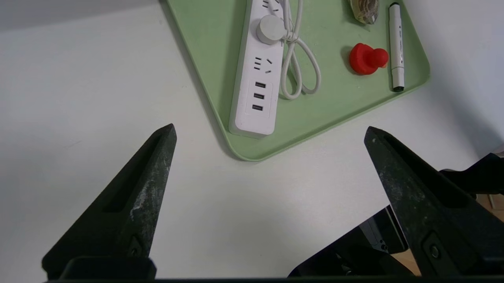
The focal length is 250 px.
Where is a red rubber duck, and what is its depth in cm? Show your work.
Location: (366, 59)
Edge pixels: (349, 55), (385, 65)
Size in the image = sqrt((385 - 349)**2 + (65 - 55)**2) = 37 px
Real size ~ 5.1 cm
Depth = focal length * real size / size in the image = 250 * 5.1 / 37 = 34.5 cm
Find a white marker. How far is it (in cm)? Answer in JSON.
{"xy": [396, 45], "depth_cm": 40.4}
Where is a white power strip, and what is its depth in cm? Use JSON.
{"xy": [260, 74], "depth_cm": 29.8}
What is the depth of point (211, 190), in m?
0.30
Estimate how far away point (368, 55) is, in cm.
36.3
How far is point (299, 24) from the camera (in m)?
0.32
